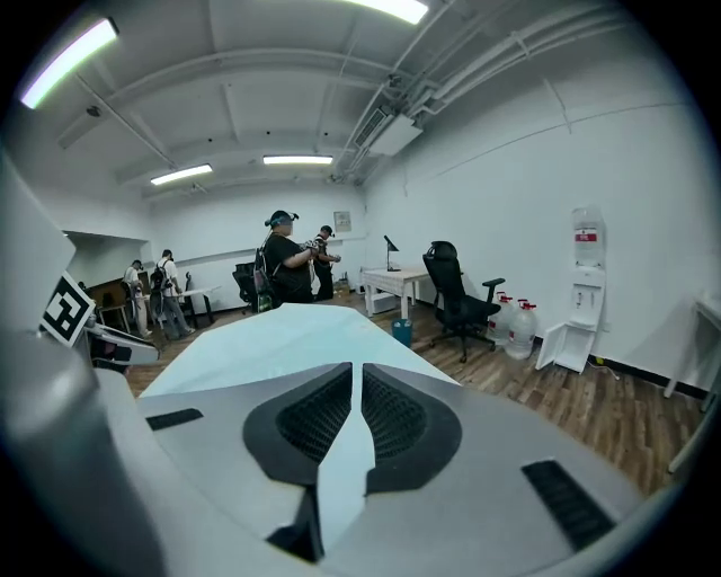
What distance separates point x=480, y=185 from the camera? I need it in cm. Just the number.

157.7

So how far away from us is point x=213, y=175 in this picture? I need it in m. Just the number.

2.666

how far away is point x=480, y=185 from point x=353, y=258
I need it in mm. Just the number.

3341

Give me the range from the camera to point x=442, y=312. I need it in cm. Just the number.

149.1

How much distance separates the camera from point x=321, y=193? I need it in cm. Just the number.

396.4

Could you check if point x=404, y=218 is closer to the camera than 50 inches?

No.

